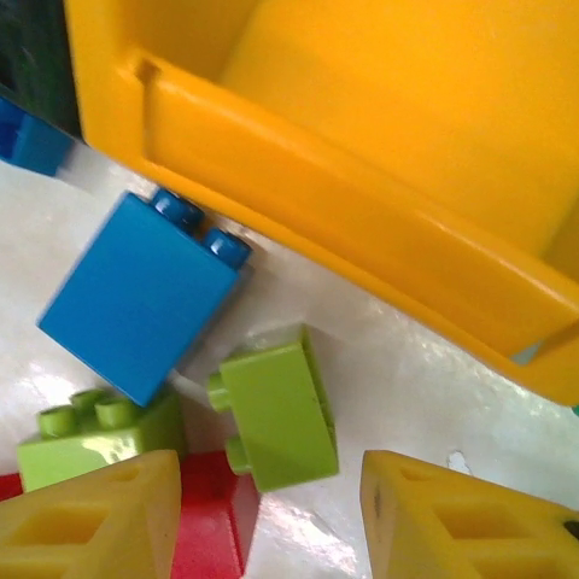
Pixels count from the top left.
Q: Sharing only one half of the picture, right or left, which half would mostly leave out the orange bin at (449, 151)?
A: Left.
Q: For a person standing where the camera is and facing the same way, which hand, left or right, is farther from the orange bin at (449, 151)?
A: Left.
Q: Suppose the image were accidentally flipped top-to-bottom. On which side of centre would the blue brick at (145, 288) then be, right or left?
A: Left.
